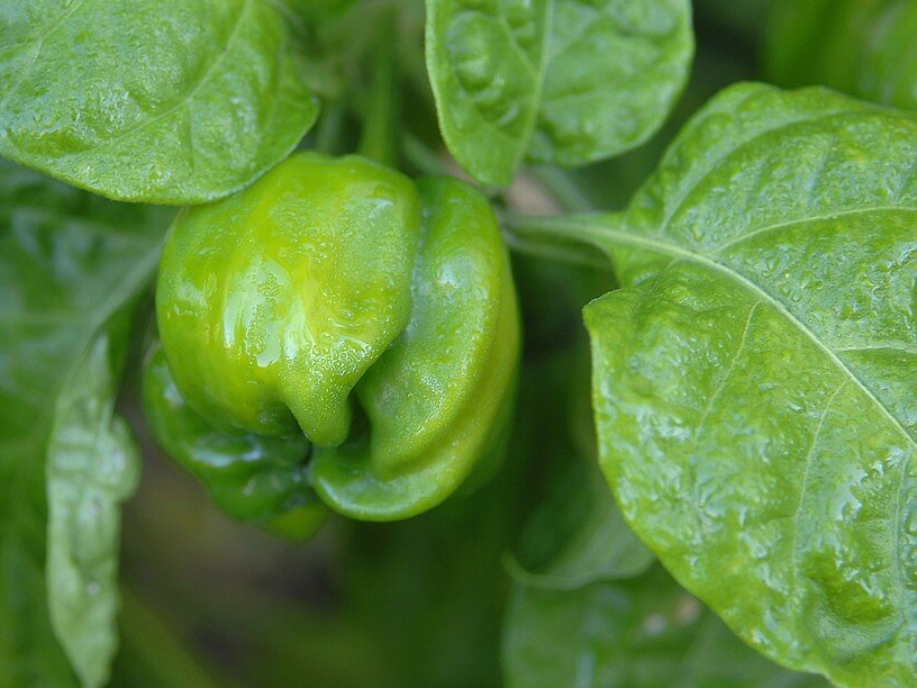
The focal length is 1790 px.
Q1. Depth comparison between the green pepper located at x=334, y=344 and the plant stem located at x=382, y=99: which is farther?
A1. The plant stem

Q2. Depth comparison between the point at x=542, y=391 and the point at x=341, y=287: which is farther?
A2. The point at x=542, y=391

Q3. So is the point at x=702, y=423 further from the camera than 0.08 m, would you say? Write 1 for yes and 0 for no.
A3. 1

